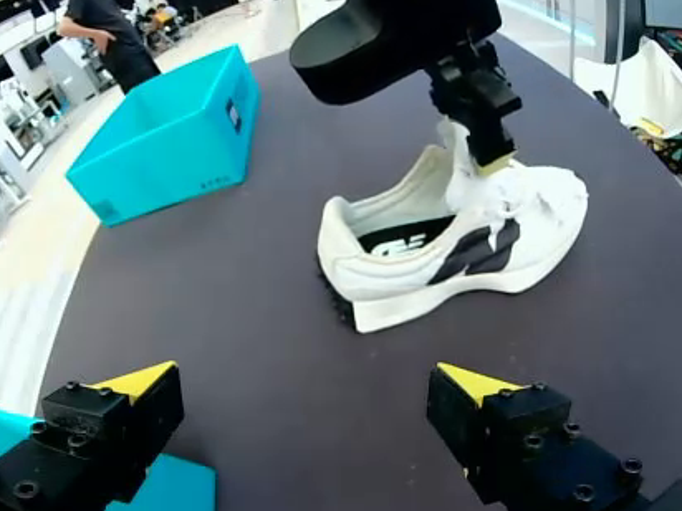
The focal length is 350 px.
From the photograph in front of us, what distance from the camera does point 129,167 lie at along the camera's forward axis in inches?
18.30

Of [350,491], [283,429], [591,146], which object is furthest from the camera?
[591,146]

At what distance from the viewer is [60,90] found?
4.921 metres

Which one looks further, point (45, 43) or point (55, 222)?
point (45, 43)

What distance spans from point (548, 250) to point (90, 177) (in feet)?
2.112

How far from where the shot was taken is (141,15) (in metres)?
5.148

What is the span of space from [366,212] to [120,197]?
44.6 cm

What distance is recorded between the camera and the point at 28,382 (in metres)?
1.310

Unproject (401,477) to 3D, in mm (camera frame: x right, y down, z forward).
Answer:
(52, 176, 236)

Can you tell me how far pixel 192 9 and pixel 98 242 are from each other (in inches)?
308.16

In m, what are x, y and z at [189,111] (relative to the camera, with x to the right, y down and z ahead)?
(-0.373, -0.359, 0.762)

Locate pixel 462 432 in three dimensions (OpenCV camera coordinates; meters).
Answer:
(0.037, 0.052, 0.090)

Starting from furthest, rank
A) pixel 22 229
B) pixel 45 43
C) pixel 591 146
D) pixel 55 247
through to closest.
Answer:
pixel 45 43
pixel 22 229
pixel 55 247
pixel 591 146

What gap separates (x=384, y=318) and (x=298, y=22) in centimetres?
508.5

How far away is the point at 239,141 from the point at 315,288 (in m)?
0.318

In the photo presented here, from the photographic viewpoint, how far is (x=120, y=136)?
0.616m

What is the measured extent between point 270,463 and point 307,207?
0.310m

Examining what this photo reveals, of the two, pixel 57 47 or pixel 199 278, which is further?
pixel 57 47

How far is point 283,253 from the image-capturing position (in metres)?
0.411

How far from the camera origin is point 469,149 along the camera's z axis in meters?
0.233

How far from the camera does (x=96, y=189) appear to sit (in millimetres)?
483

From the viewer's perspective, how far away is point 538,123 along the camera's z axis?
17.91 inches

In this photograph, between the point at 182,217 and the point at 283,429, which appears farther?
the point at 182,217
